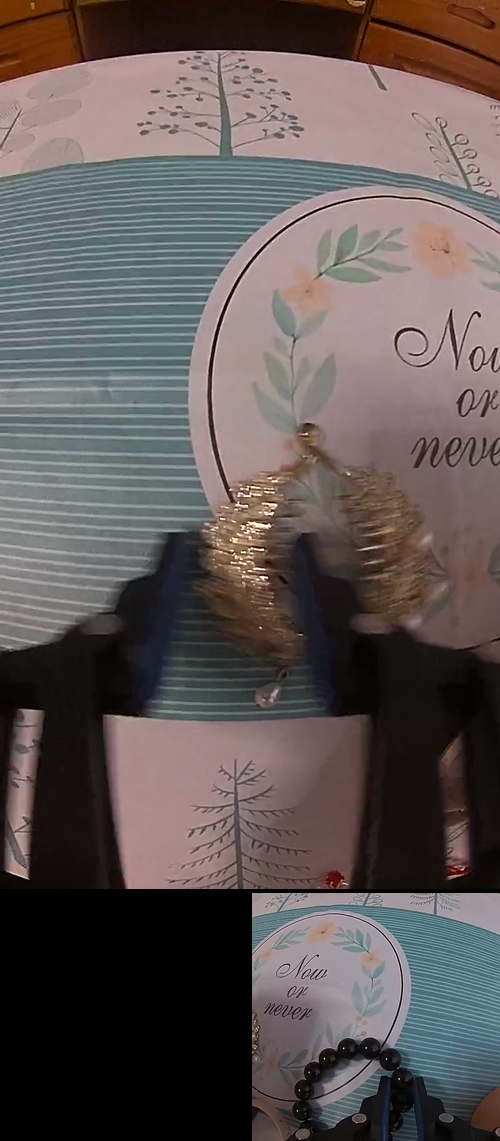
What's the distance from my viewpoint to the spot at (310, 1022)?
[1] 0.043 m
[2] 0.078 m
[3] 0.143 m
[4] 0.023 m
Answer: 3
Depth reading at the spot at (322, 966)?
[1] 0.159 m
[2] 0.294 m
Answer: 1
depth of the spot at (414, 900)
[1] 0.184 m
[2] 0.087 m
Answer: 1
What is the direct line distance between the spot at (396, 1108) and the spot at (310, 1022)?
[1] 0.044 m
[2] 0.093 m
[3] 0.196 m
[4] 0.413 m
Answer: 2
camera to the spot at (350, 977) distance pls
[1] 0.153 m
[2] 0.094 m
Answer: 1
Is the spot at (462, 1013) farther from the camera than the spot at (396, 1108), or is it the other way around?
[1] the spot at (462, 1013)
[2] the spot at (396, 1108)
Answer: 1
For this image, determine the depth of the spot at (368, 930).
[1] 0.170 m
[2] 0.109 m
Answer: 1
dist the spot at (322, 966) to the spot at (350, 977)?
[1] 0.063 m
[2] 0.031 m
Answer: 2
